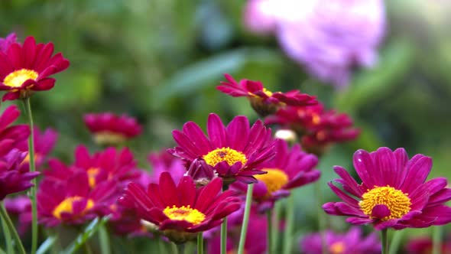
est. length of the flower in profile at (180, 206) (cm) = 4
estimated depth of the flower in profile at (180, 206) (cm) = 33
